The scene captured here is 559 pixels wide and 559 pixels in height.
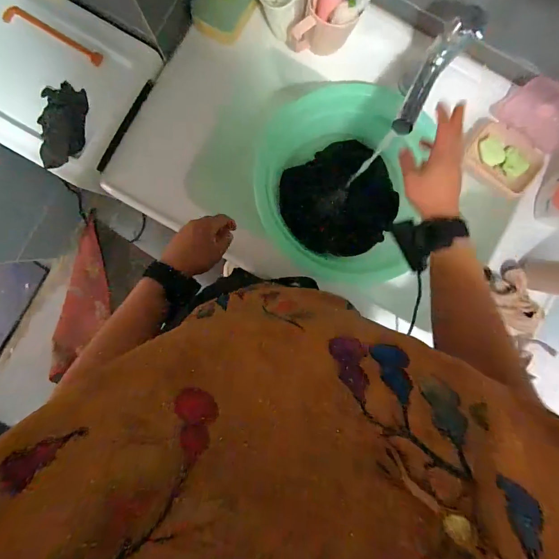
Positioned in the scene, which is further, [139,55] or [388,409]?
[139,55]

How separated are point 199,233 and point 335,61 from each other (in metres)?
0.39

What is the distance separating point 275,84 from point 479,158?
378mm

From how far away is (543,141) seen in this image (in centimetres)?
60.2

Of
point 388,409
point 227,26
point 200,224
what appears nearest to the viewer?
point 388,409

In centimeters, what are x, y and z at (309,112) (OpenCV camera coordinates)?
(5.1, -31.0, 60.8)

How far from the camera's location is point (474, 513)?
6.39 inches

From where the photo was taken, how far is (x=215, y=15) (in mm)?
514

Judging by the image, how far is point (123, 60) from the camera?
51.3 centimetres

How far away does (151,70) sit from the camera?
21.11 inches

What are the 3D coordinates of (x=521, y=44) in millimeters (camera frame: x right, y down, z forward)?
(375, -371, 519)

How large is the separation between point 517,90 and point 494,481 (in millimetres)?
643

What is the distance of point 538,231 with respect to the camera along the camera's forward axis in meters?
0.61

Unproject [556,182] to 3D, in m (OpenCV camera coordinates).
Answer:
(0.460, -0.168, 0.592)

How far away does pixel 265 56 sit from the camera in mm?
550

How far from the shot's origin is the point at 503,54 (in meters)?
0.53

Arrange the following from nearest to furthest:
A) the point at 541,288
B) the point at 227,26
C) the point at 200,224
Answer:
the point at 200,224 < the point at 227,26 < the point at 541,288

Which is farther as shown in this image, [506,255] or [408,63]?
[506,255]

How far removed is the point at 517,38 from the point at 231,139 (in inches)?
18.90

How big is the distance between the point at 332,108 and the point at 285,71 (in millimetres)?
109

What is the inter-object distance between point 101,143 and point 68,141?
1.95 inches

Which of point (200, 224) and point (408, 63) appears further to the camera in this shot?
point (408, 63)

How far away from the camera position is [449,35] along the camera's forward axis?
44.5 centimetres
